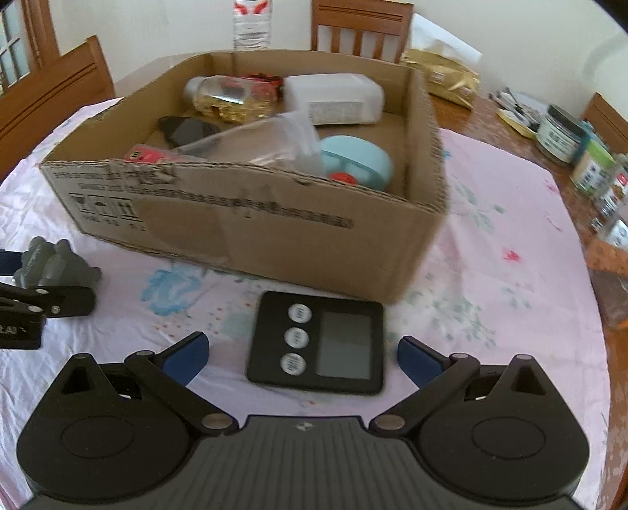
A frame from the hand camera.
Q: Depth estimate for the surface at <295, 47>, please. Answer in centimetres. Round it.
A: 96 centimetres.
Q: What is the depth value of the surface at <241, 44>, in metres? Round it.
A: 0.36 metres.
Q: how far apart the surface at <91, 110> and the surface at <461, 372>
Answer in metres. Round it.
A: 0.57 metres.
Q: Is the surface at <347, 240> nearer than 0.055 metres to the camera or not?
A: No.
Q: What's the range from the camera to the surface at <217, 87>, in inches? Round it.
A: 9 inches.
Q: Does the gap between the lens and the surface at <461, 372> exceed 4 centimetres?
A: Yes.
